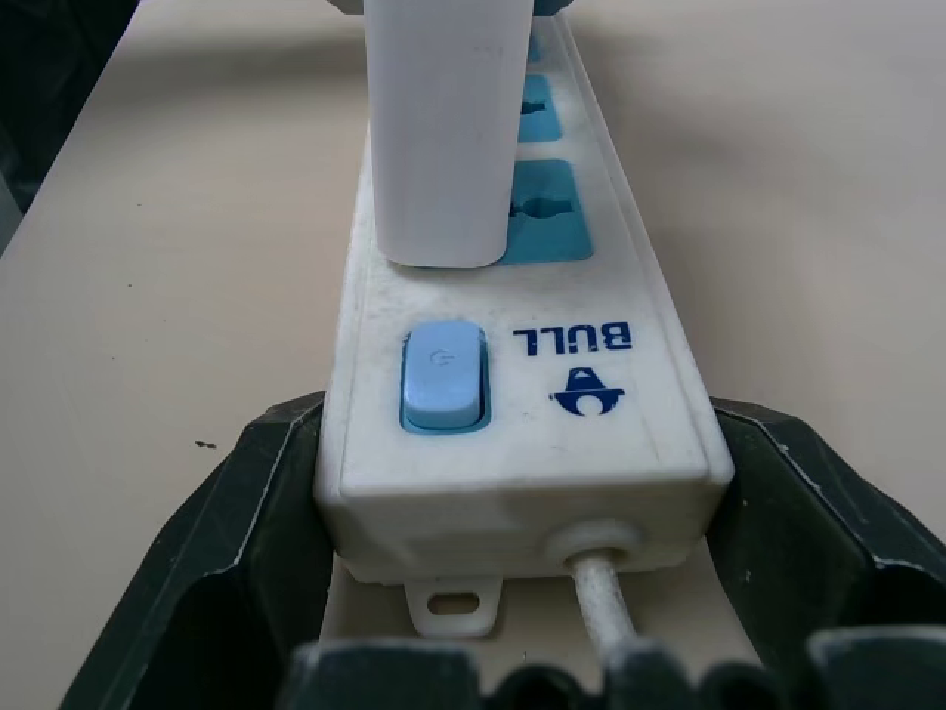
Give the depth of the blue switch at (441, 395) relative to the camera. No need to be exact. Reply in plain English.

8 centimetres or so.

Estimate the blue switch at (441, 395)'s real width, not how big it looks in the image. No need to be exact. Reply in plain English.

The blue switch at (441, 395): about 1 centimetre.

